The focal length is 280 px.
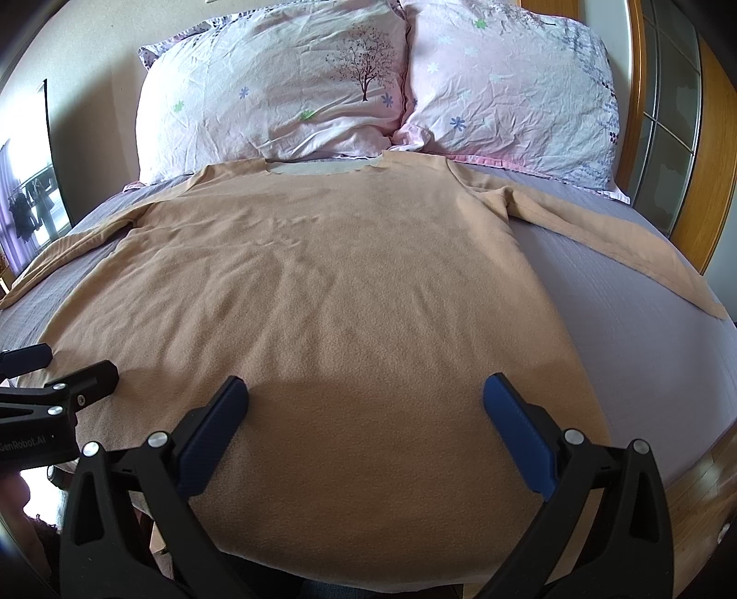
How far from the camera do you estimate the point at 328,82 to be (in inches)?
13.26

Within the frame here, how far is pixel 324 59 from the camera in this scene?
309 mm

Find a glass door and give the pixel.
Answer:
(654, 91)

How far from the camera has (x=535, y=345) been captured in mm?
126

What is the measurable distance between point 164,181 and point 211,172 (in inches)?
5.75

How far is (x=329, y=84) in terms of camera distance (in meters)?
0.338

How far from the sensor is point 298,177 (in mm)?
331

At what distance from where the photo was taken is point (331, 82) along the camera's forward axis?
0.337 metres

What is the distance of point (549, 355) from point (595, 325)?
65 millimetres

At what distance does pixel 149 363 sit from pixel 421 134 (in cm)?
44.8

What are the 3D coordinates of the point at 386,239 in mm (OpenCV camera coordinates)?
(14, -45, 203)

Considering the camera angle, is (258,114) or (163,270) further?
(258,114)

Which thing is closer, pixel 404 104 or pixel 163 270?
pixel 163 270

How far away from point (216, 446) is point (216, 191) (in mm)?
324

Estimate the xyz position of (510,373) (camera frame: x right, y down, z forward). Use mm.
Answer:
(66, 33, 116)

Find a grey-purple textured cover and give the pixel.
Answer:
[635,332]

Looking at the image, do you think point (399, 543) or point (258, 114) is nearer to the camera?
point (399, 543)

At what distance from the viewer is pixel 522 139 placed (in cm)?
35.5

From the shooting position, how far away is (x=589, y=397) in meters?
0.098
